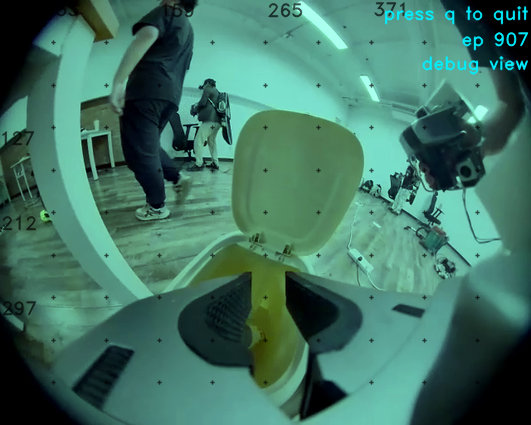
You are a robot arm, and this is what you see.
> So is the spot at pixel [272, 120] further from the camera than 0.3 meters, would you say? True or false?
False.
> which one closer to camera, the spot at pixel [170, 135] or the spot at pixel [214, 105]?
In the depth comparison of the spot at pixel [170, 135] and the spot at pixel [214, 105], the closer one is the spot at pixel [214, 105].
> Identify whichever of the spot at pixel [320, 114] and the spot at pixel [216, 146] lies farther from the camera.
Between the spot at pixel [320, 114] and the spot at pixel [216, 146], the one lying at greater depth is the spot at pixel [320, 114].
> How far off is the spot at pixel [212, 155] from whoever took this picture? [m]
Relative to the camera, the spot at pixel [212, 155] sits at a depth of 2.04 meters.
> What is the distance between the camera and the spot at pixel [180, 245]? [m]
From where the picture was taken, the spot at pixel [180, 245] is about 0.63 meters away.
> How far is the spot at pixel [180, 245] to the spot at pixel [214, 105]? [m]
The real-world distance between the spot at pixel [180, 245] and the spot at pixel [214, 105] is approximately 1.98 meters.
